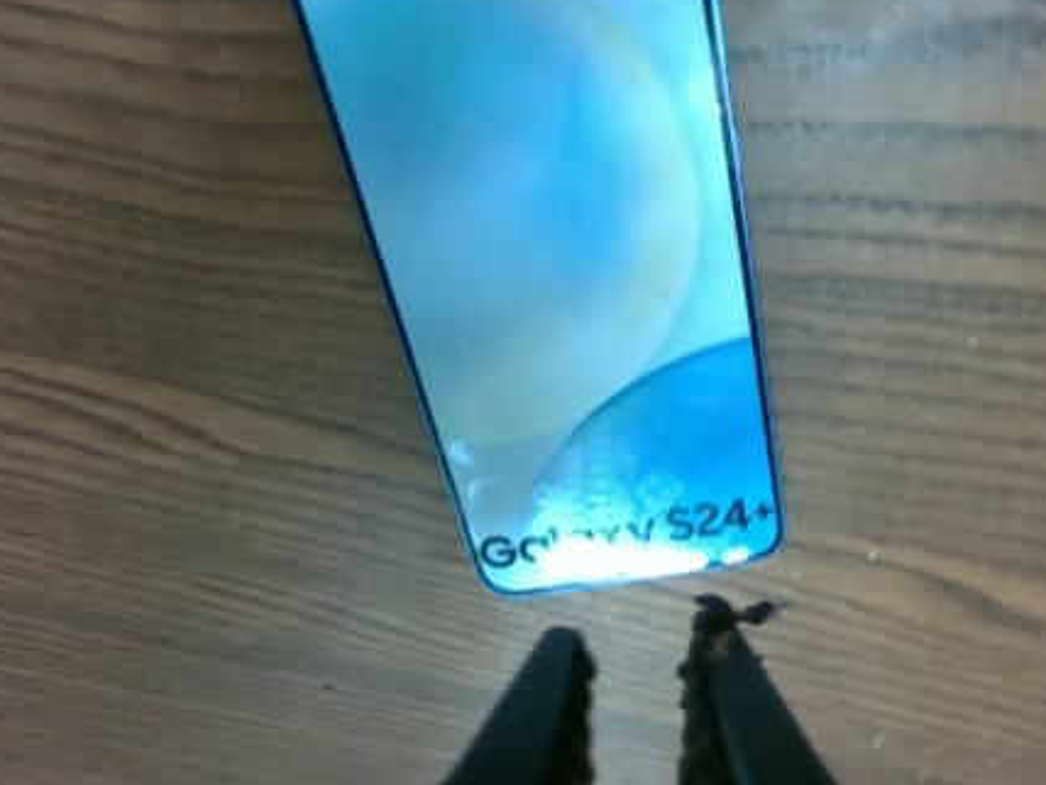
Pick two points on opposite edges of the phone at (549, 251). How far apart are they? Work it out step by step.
Physical size: about 7.4 cm
Opposite edges: (382, 273), (746, 227)
Size in pixels = sqrt((746 - 382)^2 + (273 - 227)^2) = 367 px
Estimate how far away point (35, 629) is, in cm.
21.1
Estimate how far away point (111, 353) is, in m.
0.18
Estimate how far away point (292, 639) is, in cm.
21.1
